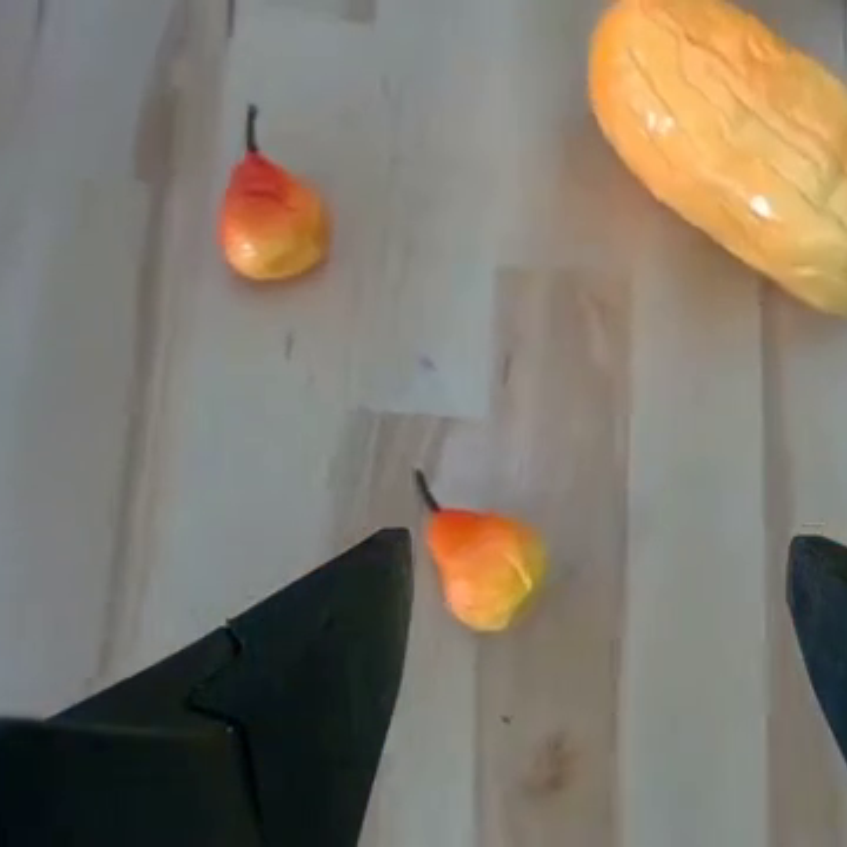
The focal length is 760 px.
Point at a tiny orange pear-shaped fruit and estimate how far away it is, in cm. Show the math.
Location: (274, 219)
Opposite edges: (219, 230), (294, 177)
Apparent size = sqrt((294 - 219)^2 + (230 - 177)^2) = 92 px
Real size: about 2.5 cm
Depth = focal length * real size / apparent size = 760 * 2.5 / 92 = 20.7 cm
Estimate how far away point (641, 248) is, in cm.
24.5
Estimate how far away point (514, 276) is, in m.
0.237
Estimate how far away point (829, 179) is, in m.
0.201
